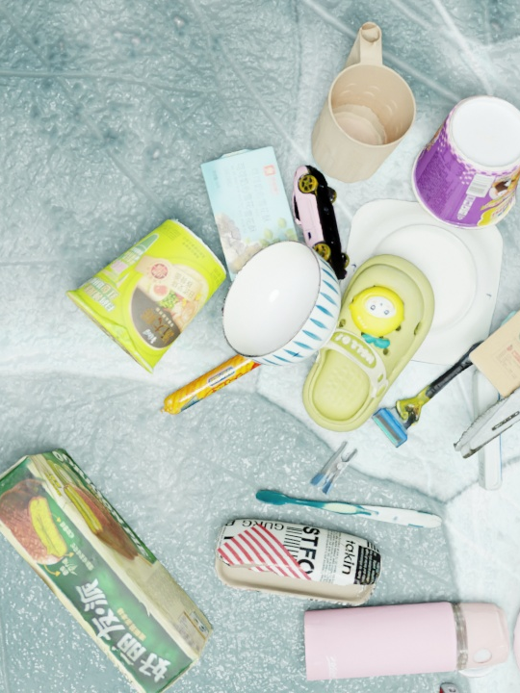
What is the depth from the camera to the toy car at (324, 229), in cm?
88.4
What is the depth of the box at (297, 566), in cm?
87.0
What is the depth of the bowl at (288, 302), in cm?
81.2
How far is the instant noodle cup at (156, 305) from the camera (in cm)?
85.1
